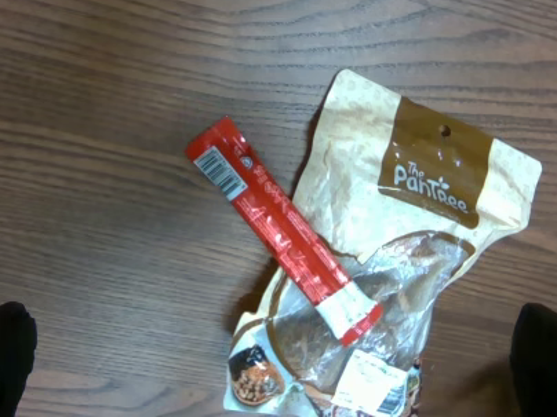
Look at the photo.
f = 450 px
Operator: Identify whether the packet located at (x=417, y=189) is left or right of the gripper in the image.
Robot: right
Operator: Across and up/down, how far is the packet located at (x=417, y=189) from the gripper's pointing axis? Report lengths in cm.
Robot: right 8.8 centimetres, down 5.3 centimetres
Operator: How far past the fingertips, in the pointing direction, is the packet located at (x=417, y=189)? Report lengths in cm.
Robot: 15.9 centimetres
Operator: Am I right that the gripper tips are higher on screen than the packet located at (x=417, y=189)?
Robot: no
